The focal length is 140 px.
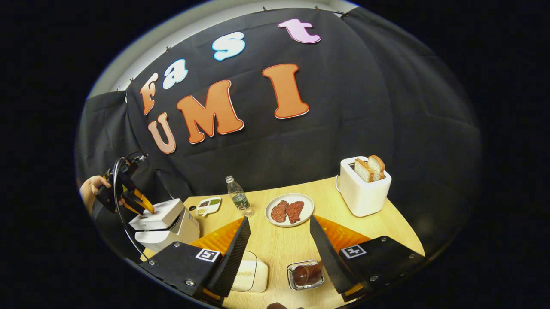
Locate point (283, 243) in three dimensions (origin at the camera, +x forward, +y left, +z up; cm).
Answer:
(37.1, -2.6, -32.7)

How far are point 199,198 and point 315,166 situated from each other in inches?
31.36

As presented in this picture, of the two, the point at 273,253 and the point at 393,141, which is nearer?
the point at 273,253

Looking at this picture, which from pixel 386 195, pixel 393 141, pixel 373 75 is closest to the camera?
pixel 386 195

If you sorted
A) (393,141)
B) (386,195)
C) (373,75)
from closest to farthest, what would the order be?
(386,195), (373,75), (393,141)

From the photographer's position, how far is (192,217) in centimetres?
45.6

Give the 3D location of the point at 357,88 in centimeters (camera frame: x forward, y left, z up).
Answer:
(50.4, -39.5, 37.6)

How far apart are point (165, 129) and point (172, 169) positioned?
0.321 m

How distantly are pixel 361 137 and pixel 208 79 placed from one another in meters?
0.855

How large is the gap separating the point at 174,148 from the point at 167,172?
21.7 cm

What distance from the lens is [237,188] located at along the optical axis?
20.25 inches

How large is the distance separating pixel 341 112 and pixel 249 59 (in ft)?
1.748

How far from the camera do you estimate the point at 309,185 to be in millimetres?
683

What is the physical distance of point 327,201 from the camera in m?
0.522

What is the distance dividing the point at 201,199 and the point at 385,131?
1.217 meters

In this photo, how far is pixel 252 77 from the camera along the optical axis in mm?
535

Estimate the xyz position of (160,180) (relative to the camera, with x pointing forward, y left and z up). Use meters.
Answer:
(0.689, 0.793, -0.188)

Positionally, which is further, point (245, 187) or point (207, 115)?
point (245, 187)

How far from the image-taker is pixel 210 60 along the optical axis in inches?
19.15

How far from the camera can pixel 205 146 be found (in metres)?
0.699

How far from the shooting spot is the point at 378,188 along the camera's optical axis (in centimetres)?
30.8

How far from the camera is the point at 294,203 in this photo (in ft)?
1.805
